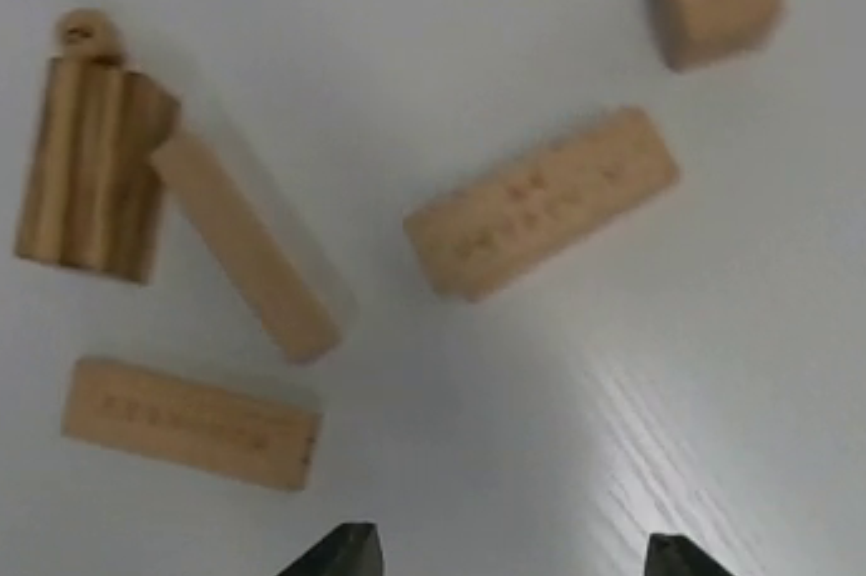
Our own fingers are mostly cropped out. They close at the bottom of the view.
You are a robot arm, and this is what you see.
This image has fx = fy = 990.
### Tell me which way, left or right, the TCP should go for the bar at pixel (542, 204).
Right.

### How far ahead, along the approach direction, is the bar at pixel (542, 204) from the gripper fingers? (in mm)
151 millimeters.

